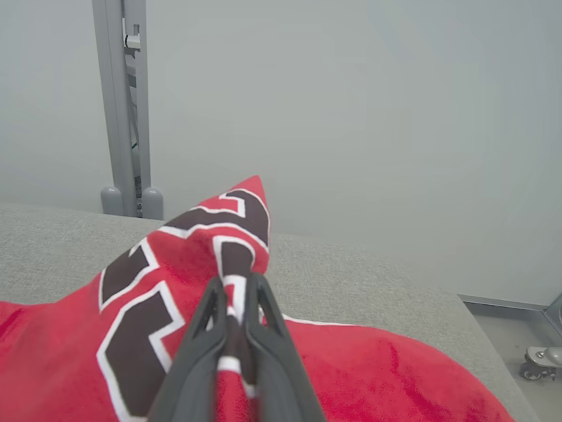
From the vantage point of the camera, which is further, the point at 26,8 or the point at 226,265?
the point at 26,8

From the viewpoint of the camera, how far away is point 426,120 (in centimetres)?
61.7

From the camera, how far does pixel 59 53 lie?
0.499 m

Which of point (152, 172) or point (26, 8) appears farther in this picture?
point (152, 172)

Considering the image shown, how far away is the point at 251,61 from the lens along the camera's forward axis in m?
0.544

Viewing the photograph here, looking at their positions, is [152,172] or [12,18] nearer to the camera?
[12,18]

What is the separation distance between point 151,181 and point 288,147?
0.258 m

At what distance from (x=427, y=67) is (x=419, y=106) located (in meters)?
0.056

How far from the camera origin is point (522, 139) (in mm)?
647

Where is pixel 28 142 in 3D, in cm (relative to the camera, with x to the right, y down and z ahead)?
(-43.4, -12.1, 55.3)

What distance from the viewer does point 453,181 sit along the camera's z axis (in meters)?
0.679

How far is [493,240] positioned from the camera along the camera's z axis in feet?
2.492

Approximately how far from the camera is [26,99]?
52.1cm

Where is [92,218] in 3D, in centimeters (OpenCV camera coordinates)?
(-20.0, 0.6, 34.3)

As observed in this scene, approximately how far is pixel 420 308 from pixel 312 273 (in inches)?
3.95

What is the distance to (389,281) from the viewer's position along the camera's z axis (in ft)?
1.152

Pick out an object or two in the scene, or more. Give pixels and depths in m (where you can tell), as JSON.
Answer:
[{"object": "grey metal post", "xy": [124, 93], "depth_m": 0.544}, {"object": "red cloth", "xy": [64, 395]}]

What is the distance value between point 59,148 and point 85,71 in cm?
14.2
